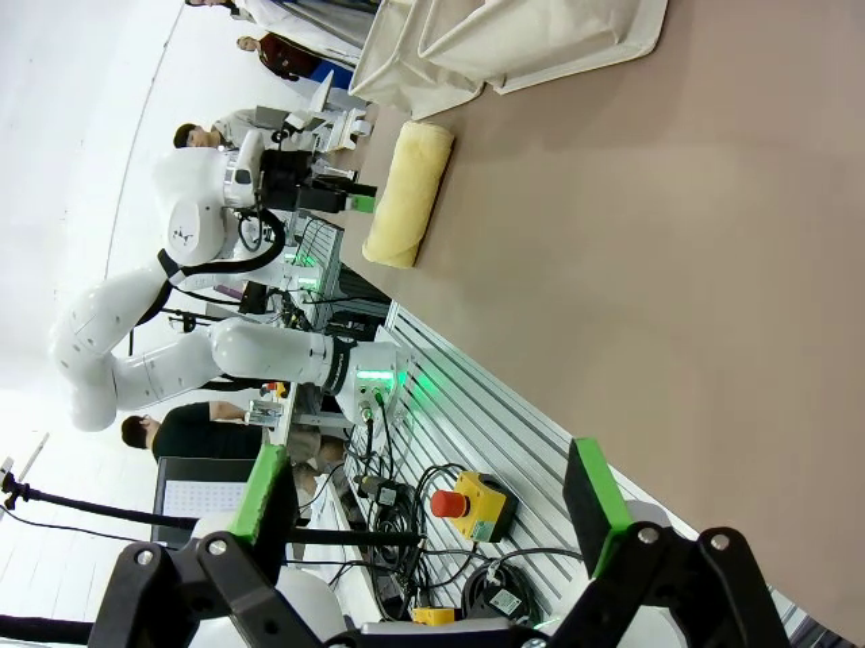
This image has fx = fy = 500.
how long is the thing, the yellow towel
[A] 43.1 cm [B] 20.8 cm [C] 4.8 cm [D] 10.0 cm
[B]
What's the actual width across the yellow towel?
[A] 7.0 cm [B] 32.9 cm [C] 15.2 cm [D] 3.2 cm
[A]
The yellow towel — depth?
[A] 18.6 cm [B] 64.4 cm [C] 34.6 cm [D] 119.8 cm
[B]
